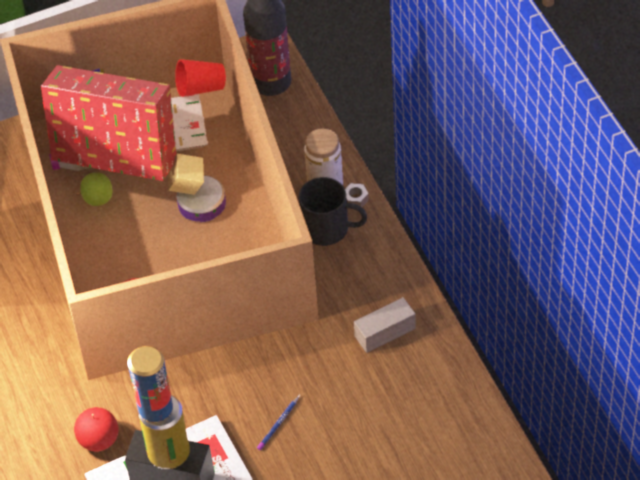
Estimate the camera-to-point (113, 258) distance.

Looks like 357 cm.

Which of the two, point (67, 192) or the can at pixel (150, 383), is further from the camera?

I think point (67, 192).

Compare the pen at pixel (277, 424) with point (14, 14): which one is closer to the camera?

Pretty sure it's the pen at pixel (277, 424).

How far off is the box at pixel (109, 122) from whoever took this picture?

It's 350 cm away.

